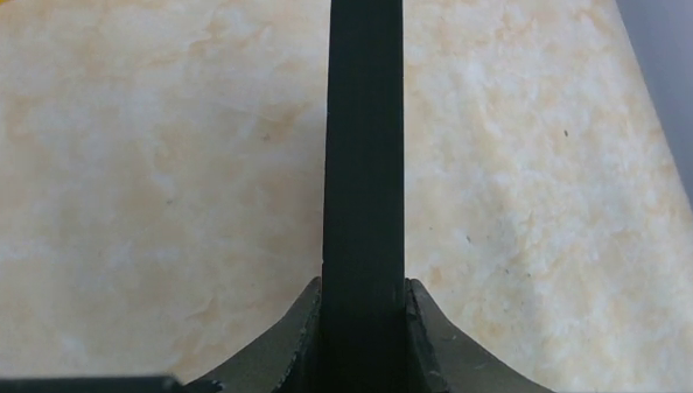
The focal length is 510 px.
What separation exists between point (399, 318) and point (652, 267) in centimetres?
61.7

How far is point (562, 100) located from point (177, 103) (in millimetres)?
448

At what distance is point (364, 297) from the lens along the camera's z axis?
0.113 m

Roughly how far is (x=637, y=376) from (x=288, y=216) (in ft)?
1.441

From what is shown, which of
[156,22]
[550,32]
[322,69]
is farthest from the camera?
[550,32]

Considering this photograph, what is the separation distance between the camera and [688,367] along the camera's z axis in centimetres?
58.3

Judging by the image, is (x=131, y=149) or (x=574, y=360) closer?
(x=131, y=149)

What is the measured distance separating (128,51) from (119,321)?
0.218m

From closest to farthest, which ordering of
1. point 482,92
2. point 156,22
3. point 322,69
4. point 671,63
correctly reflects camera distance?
point 156,22
point 322,69
point 482,92
point 671,63

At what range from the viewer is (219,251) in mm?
410

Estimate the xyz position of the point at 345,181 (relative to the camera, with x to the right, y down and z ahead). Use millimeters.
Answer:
(0, -4, 121)

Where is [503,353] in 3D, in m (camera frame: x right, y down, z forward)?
(0.157, 0.157, 0.488)

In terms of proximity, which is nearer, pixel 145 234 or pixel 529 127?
pixel 145 234

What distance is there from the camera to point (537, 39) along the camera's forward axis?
0.625 m

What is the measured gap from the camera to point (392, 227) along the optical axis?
117mm

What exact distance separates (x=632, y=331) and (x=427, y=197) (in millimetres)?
303

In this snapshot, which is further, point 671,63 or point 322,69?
point 671,63

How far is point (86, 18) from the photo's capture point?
16.55 inches

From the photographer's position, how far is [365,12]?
133 millimetres

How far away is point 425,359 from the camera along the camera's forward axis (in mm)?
87

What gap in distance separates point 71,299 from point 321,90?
27.5 centimetres

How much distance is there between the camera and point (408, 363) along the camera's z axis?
0.111 metres

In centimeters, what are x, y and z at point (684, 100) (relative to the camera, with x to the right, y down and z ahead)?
(48.4, -13.7, 70.6)
